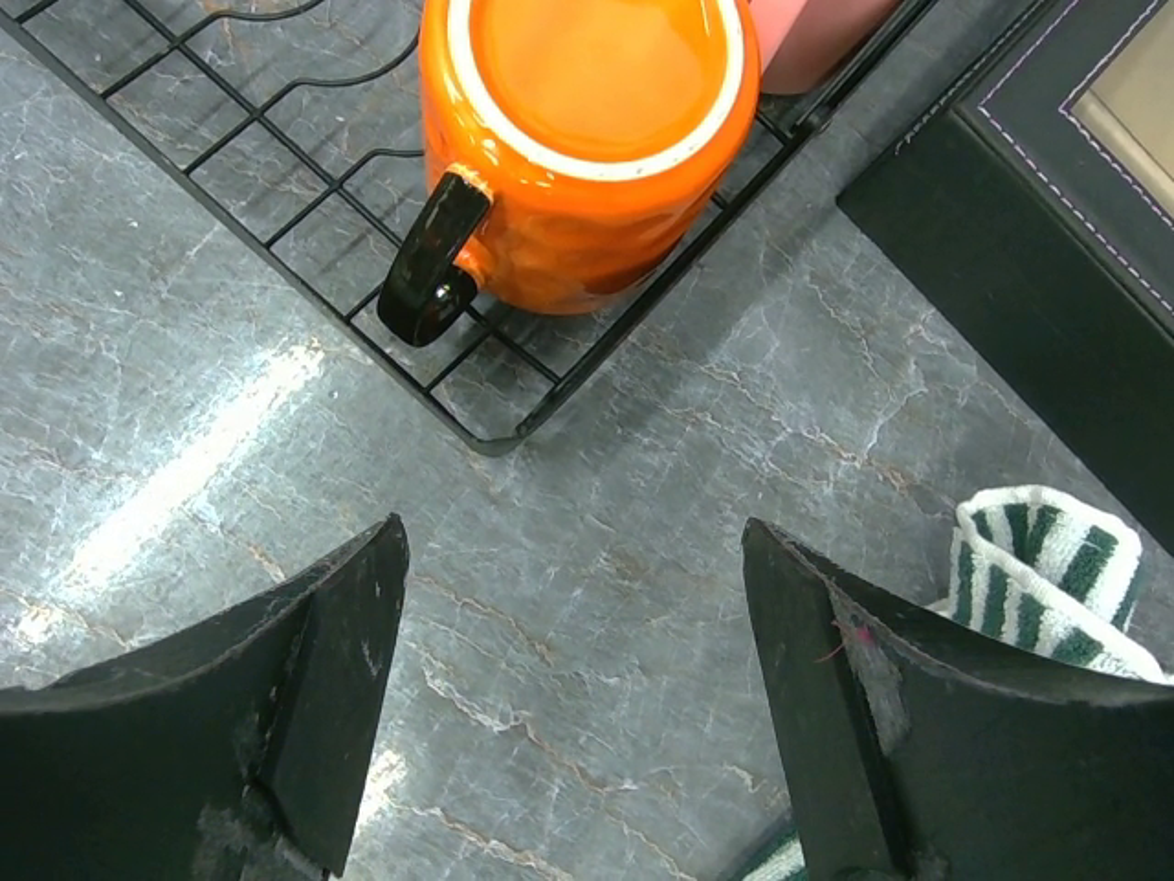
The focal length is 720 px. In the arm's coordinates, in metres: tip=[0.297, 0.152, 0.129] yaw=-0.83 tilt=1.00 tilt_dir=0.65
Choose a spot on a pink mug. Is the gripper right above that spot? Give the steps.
Pink mug: pixel (793, 63)
Spot straight below the gripper: (533, 540)
Error right in the image ≈ 0.081 m
Error up in the image ≈ 0.157 m
Image right, in the arm's axes = (cos(yaw), sin(yaw)) = (cos(-0.83), sin(-0.83)) = (0.675, -0.738)
Image up, in the arm's axes = (-sin(yaw), cos(yaw)) = (0.738, 0.675)
Move = error right · image right + error up · image up = 0.081 · (0.675, -0.738) + 0.157 · (0.738, 0.675) = (0.171, 0.046) m
New position = tip + move = (0.297, 0.152) + (0.171, 0.046) = (0.468, 0.198) m
Distance to move = √(0.171² + 0.046²) = 0.177 m
Lined up (within 0.02 m)? 0.177 ≥ 0.02, so no
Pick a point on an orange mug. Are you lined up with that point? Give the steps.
Orange mug: pixel (589, 120)
Spot straight below the gripper: (533, 540)
Error right in the image ≈ 0.003 m
Error up in the image ≈ 0.097 m
Image right, in the arm's axes = (cos(yaw), sin(yaw)) = (cos(-0.83), sin(-0.83)) = (0.675, -0.738)
Image up, in the arm's axes = (-sin(yaw), cos(yaw)) = (0.738, 0.675)
Move = error right · image right + error up · image up = 0.003 · (0.675, -0.738) + 0.097 · (0.738, 0.675) = (0.074, 0.063) m
New position = tip + move = (0.297, 0.152) + (0.074, 0.063) = (0.371, 0.215) m
Distance to move = √(0.074² + 0.063²) = 0.097 m
Lined up (within 0.02 m)? 0.097 ≥ 0.02, so no
